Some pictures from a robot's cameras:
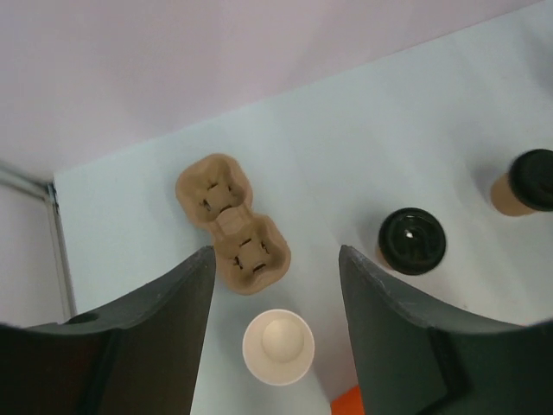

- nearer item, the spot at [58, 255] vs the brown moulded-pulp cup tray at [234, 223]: brown moulded-pulp cup tray at [234, 223]
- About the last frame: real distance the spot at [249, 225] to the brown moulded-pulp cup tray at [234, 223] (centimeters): 2.2
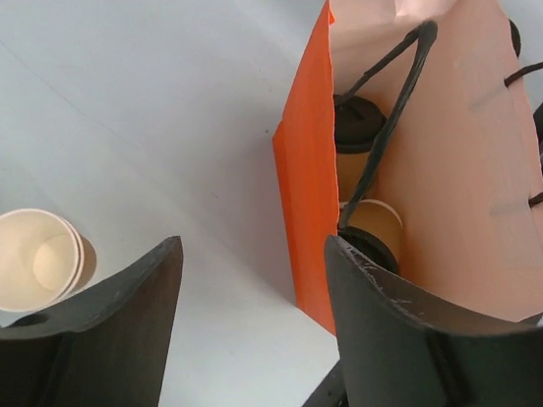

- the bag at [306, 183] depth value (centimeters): 30.2
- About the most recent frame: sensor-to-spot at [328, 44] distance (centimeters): 21.9
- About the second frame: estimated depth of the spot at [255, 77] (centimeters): 49.5
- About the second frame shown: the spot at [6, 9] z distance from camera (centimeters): 46.2
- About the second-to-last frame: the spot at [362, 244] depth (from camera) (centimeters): 54.5
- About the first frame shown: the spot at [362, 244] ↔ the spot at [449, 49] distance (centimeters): 41.3
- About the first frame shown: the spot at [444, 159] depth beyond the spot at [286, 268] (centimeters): 9.7
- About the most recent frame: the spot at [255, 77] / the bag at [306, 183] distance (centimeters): 24.9
